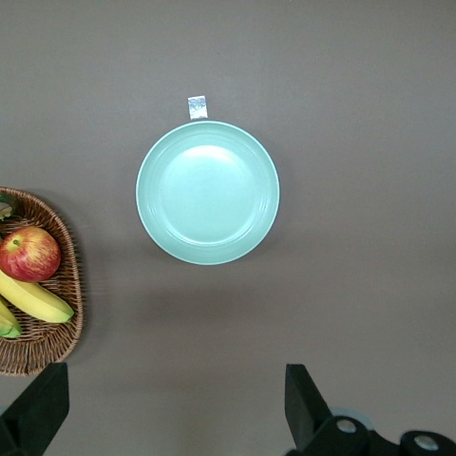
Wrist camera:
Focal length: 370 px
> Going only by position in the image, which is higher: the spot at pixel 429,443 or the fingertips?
the fingertips
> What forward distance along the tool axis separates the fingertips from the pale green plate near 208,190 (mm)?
372
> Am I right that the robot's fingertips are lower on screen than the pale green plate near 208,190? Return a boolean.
true
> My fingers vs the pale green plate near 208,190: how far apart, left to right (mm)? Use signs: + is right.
20
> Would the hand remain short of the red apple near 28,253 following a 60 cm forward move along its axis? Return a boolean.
false
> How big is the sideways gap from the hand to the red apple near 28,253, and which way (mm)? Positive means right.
-216
